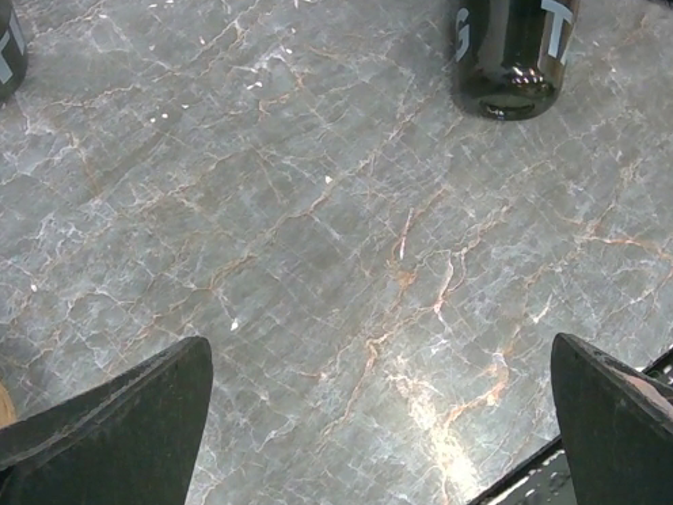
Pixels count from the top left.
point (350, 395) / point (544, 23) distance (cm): 25
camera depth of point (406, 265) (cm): 37
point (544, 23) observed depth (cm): 34
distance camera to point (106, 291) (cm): 33
